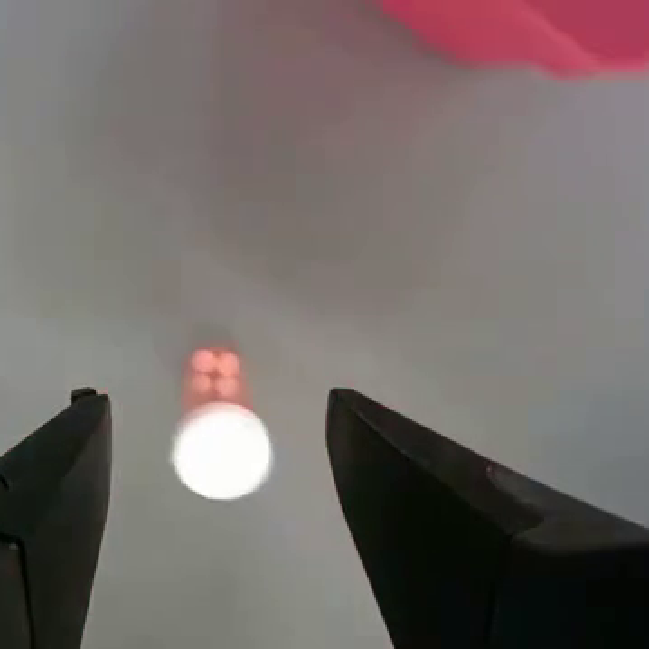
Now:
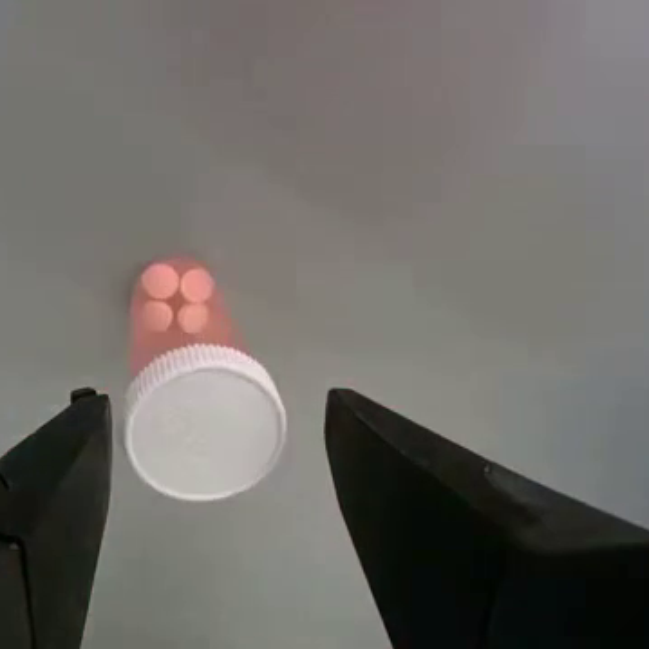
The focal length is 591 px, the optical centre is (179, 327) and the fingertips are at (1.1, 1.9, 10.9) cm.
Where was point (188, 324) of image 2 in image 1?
[222, 390]
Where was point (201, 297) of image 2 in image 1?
[231, 372]
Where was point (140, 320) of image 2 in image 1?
[188, 386]
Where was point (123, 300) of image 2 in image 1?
[177, 372]
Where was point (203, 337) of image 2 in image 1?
[231, 398]
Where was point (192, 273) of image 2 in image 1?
[225, 356]
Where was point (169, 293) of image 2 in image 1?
[209, 369]
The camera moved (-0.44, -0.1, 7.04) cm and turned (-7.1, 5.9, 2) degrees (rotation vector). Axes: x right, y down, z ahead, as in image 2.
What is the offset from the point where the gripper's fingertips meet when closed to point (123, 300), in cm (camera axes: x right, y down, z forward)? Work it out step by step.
Same point in image 1: (177, 372)
Lens distortion: small
Corrected for the turn = (177, 372) rotated by (7.1, -5.9, -2) degrees = (116, 300)
Parallax in x = 116 - 123 = -7 px, too small to triangulate
Depth ≈ 14.8 cm
Right of the camera = (x - centre x) × depth / focal length = (123 - 179) × 14.8 / 591 = -1.4 cm
Down from the camera = (y - centre y) × depth / focal length = (300 - 327) × 14.8 / 591 = -0.7 cm
From the fingertips = (right, down, depth) - fingertips = (-1.4, -0.7, 14.8) - (1.1, 1.9, 10.9) = (-2.5, -2.6, 3.9) cm
If I closed now, would that point be between the fingertips? no
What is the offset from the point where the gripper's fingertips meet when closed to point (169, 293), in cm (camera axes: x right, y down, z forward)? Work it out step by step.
Same point in image 1: (209, 369)
Lens distortion: too large to triangulate
Depth ≈ 13.7 cm
Right of the camera = (x - centre x) × depth / focal length = (169 - 179) × 13.7 / 591 = -0.2 cm
Down from the camera = (y - centre y) × depth / focal length = (293 - 327) × 13.7 / 591 = -0.8 cm
From the fingertips = (right, down, depth) - fingertips = (-0.2, -0.8, 13.7) - (1.1, 1.9, 10.9) = (-1.3, -2.7, 2.8) cm
If I closed now, would that point be between the fingertips? no
